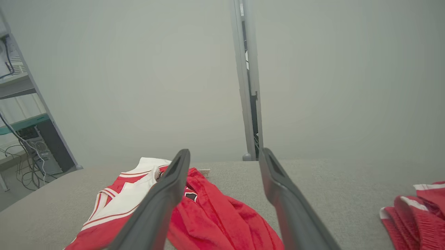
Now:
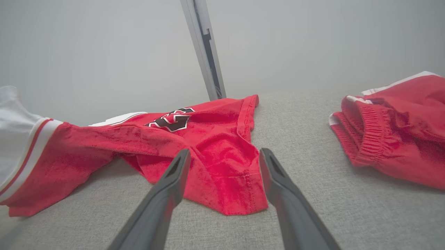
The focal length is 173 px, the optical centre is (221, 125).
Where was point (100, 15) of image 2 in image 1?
[167, 68]
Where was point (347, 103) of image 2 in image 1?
[401, 203]
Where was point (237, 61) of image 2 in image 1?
[278, 118]
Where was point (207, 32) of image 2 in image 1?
[255, 94]
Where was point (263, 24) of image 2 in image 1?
[307, 89]
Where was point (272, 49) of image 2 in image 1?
[313, 112]
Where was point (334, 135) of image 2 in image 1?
[385, 231]
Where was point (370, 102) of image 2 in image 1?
[425, 208]
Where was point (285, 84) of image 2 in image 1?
[325, 146]
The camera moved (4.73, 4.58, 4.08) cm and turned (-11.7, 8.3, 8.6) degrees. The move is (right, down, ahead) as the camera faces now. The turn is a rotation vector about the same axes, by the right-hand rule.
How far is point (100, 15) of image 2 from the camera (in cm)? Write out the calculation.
Same point in image 1: (167, 68)
Lens distortion: too large to triangulate
Estimated depth ~ 54.0 cm
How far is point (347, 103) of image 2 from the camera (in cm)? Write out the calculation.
Same point in image 1: (401, 203)
Lens distortion: too large to triangulate
Estimated depth ~ 21.1 cm
